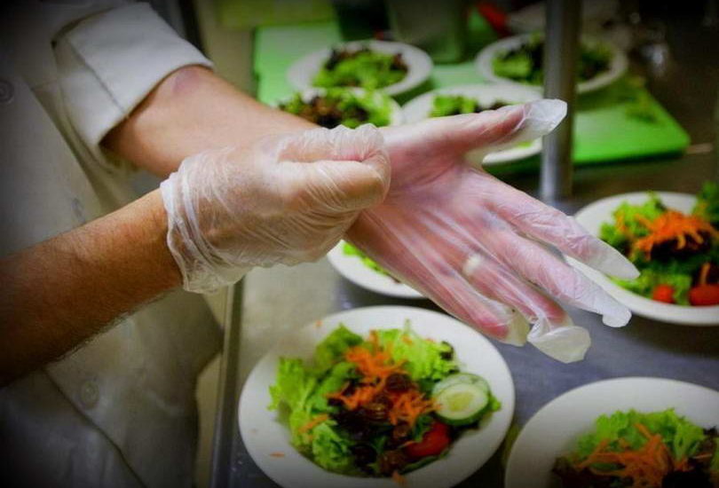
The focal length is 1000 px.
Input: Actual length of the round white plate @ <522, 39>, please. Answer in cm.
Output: 19.0 cm
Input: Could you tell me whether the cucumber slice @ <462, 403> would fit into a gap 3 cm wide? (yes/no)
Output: no
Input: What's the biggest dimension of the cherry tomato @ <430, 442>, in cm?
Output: 3.6 cm
